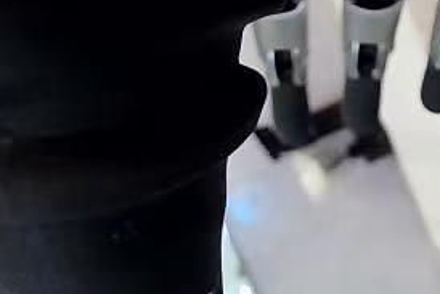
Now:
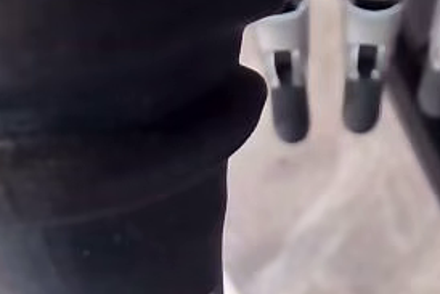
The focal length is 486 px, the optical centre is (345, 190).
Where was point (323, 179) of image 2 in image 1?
out of view
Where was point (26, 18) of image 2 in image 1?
on the gripper
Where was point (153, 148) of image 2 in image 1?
on the gripper
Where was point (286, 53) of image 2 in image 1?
on the gripper
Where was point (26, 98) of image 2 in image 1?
on the gripper
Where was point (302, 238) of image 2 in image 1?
out of view
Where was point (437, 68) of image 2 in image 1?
on the gripper
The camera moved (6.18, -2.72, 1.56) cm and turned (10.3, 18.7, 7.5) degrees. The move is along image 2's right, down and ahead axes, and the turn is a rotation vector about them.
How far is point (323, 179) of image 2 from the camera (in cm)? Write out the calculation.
In image 1: out of view, so can't triangulate
Estimated depth ≈ 30.4 cm
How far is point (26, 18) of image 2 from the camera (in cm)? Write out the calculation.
In image 1: it moves with the camera, so can't triangulate
Estimated depth ≈ 4.3 cm
